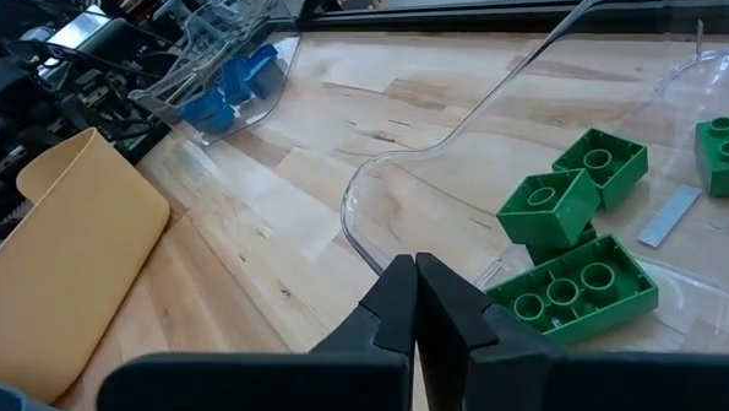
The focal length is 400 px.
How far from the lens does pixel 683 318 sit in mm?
164

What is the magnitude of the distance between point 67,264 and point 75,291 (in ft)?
0.08

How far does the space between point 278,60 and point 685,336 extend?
1.860ft

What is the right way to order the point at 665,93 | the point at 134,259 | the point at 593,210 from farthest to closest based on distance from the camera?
1. the point at 134,259
2. the point at 665,93
3. the point at 593,210

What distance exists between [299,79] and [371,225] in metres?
0.30

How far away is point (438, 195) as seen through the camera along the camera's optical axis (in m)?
0.28

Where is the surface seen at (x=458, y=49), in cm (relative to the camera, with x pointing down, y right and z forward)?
(-14.9, 9.0, 37.5)

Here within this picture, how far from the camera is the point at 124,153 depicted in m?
0.64

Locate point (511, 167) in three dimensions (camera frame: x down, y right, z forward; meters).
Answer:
(-0.025, 0.098, 0.260)

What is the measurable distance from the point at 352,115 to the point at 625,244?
10.84 inches

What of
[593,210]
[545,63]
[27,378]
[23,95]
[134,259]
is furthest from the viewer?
[23,95]

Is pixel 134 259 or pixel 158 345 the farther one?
pixel 134 259

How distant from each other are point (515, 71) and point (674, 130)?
5.08 inches

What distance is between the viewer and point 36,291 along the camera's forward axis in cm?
34.1

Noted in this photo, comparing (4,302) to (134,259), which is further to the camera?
(134,259)

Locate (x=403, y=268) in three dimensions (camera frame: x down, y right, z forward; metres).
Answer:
(0.015, 0.009, 0.093)

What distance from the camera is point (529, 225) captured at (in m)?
0.15

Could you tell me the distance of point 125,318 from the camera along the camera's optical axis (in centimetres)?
39.1

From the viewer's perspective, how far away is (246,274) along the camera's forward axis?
1.098ft

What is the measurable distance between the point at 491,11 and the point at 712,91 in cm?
19.8

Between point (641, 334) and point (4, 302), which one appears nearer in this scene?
point (641, 334)

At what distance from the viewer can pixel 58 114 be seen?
0.52 meters

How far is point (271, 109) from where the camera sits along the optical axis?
20.04 inches
